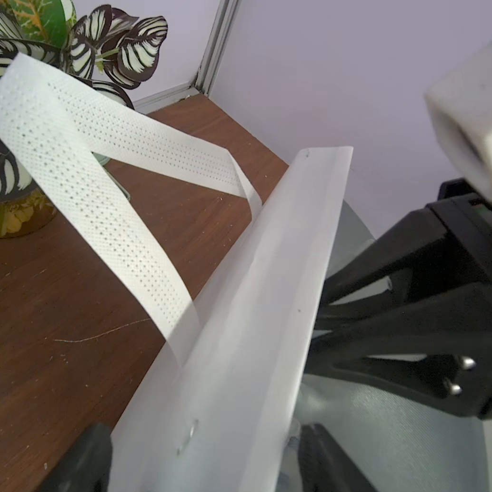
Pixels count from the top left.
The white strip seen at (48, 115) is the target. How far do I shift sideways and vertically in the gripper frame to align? left by 5.7 cm, up by 7.6 cm
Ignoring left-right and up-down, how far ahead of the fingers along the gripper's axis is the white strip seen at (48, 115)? about 6.2 cm
